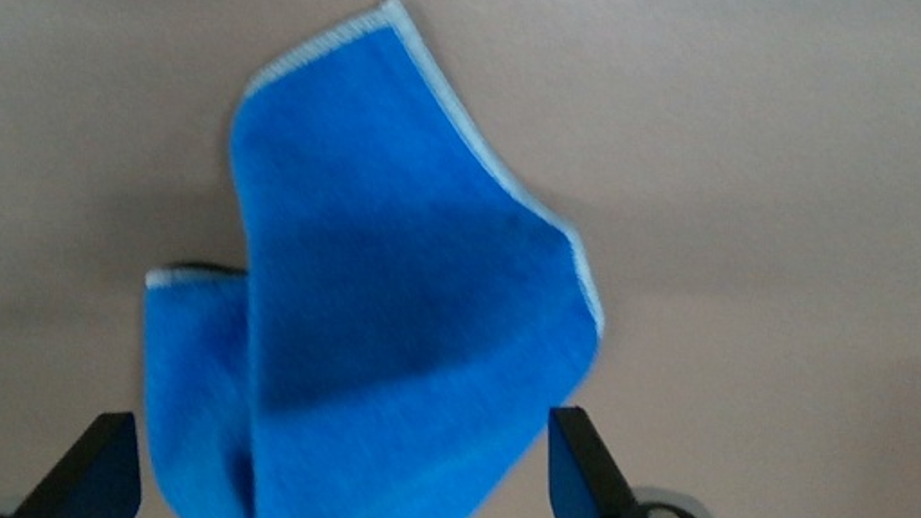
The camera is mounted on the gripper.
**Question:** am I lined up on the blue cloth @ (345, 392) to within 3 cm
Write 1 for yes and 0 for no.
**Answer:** 1

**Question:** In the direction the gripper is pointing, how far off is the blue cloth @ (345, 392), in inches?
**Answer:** About 1.6 in, forward only.

